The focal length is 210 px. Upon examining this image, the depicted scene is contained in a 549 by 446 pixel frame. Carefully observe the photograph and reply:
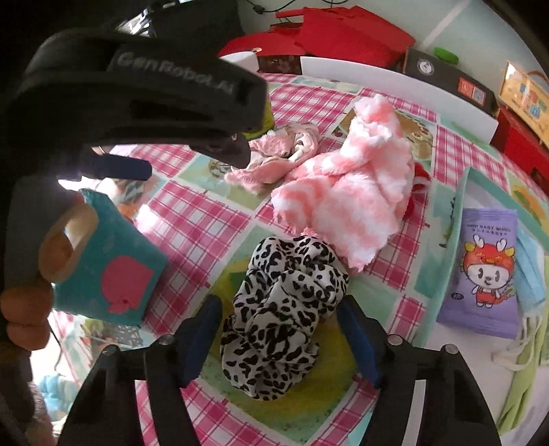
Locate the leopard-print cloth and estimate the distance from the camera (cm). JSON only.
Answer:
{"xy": [285, 309], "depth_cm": 9.1}

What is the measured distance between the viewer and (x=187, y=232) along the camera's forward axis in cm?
16.7

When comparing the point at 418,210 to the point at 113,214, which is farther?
the point at 418,210

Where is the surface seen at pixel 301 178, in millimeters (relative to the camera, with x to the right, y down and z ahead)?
(15, -41, 132)

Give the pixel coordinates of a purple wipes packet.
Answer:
(480, 271)

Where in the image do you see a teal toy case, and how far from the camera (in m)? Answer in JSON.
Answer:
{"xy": [106, 264], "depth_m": 0.095}

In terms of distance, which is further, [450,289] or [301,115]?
[301,115]

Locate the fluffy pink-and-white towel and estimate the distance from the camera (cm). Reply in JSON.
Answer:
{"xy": [347, 192], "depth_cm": 11.8}

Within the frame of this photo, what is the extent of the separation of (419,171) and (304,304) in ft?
0.439

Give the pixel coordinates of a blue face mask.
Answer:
(532, 274)

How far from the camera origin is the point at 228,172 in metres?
0.179

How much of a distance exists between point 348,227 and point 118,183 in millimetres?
289

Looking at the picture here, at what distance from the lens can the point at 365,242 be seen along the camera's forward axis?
106 mm

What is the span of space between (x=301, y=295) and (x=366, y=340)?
3.7cm

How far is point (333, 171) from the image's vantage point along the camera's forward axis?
129 mm

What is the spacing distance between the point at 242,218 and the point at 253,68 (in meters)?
0.133

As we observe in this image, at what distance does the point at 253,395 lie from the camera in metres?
0.082

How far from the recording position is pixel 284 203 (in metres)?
0.115

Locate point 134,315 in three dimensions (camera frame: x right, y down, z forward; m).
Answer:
(-0.109, 0.056, 0.125)

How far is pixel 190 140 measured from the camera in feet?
0.214

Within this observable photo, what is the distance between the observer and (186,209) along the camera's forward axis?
179mm

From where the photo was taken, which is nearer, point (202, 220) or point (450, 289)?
point (450, 289)
